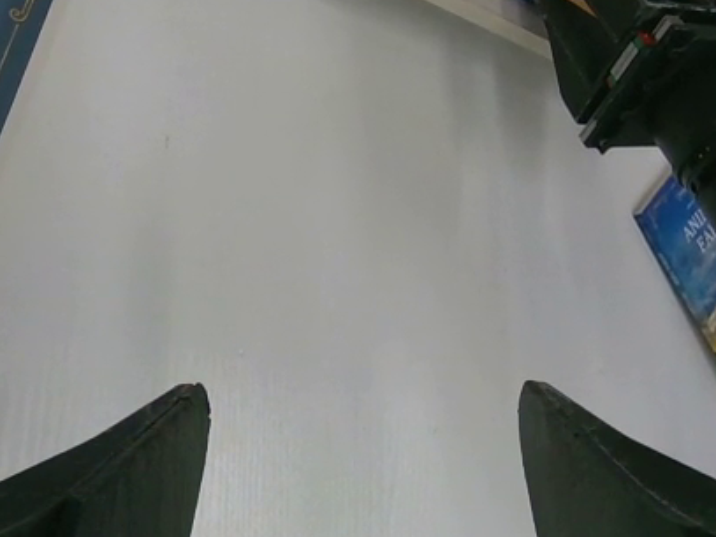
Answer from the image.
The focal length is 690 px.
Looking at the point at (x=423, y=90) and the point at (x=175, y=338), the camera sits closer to the point at (x=175, y=338).
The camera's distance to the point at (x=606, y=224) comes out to 57 centimetres.
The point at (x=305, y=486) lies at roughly 38 centimetres from the camera.
